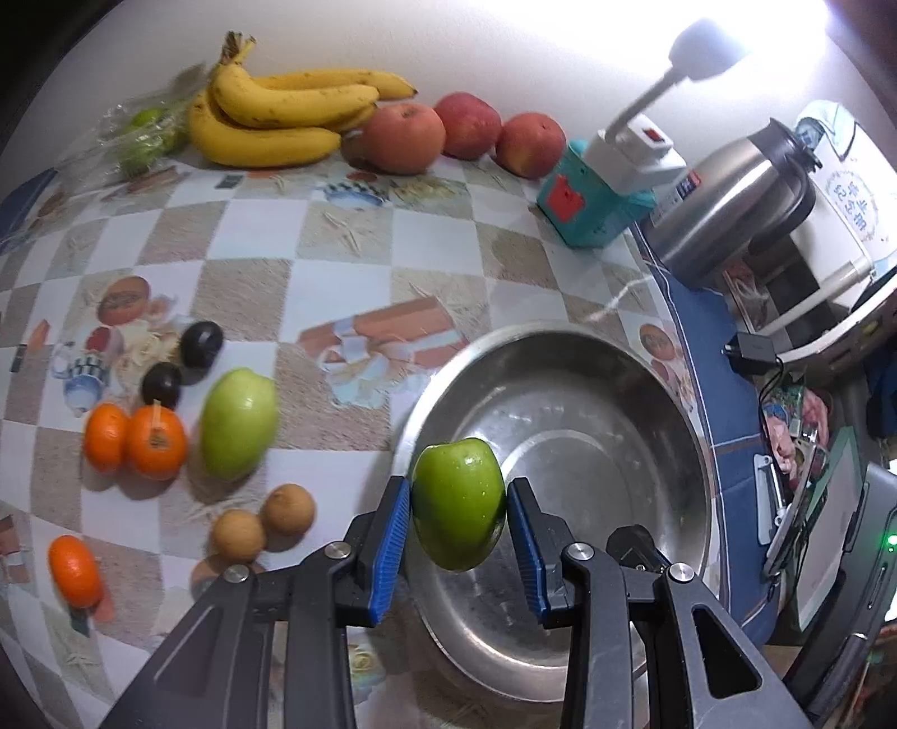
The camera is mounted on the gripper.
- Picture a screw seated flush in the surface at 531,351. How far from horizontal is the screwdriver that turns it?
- roughly 37°
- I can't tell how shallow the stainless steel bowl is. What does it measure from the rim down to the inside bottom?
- roughly 3 centimetres
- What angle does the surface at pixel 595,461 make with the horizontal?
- roughly 0°
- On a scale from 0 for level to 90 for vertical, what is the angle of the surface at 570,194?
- roughly 87°
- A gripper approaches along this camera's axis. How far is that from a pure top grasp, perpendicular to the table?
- roughly 30°
